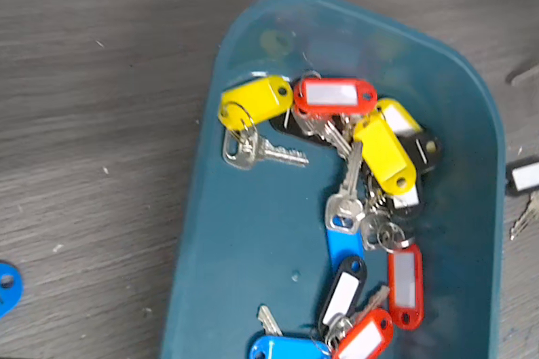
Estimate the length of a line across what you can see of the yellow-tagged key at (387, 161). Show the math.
True span ≈ 4.9 cm
Edges: (363, 119), (406, 193)
Span in the image = √((406 − 363)² + (193 − 119)²) = 86 px
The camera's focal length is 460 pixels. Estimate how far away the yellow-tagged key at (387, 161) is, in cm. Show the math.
Depth = focal length × true span ÷ span in the image = 460 × 4.9 ÷ 86 = 26.2 cm
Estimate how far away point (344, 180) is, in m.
0.270
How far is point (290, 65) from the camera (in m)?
0.265
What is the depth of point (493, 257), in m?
0.229
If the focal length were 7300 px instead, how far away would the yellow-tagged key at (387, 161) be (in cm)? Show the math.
Depth = focal length × true span ÷ span in the image = 7300 × 4.9 ÷ 86 = 415.9 cm
